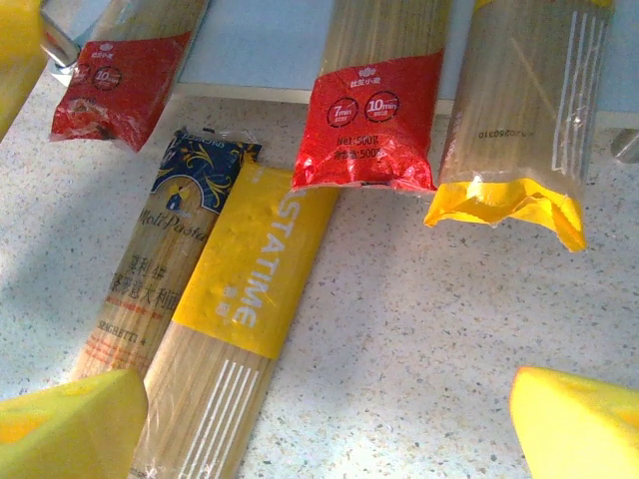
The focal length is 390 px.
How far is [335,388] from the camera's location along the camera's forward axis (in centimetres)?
27.3

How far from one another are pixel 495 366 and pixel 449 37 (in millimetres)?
224

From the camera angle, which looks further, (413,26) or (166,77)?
(166,77)

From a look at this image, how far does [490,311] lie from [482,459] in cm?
9.3

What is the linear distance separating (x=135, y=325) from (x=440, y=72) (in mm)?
277

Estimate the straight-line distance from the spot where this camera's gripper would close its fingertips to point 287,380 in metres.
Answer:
0.20

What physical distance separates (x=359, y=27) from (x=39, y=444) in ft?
0.87

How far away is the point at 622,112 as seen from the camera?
23.0 cm

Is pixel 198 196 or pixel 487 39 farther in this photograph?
pixel 198 196

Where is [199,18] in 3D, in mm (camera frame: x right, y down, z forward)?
(-99, -183, 314)

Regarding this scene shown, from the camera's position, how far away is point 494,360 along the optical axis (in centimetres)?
25.8

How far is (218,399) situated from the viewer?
0.26m

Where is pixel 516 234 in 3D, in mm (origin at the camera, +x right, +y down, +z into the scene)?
(142, -7, 281)

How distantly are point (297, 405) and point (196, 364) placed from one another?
7.6cm

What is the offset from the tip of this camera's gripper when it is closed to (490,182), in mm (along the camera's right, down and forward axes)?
(86, -66, 107)

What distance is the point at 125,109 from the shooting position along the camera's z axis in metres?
0.28

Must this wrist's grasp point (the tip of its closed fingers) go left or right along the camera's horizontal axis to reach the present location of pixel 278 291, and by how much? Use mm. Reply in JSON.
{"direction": "left", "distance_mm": 32}

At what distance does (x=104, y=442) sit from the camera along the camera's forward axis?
0.08m

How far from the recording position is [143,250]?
30.2cm

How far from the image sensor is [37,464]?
0.06 meters

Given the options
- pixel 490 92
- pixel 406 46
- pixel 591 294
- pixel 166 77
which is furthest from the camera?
pixel 166 77

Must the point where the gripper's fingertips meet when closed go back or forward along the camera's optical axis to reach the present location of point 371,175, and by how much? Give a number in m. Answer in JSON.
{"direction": "forward", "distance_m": 0.136}

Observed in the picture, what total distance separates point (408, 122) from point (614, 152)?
178mm

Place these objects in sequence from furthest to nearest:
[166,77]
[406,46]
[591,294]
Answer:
[166,77], [591,294], [406,46]

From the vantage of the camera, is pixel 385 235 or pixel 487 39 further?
pixel 385 235

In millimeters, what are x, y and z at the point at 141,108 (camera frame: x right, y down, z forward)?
(-130, -98, 280)

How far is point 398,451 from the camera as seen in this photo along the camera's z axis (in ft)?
0.83
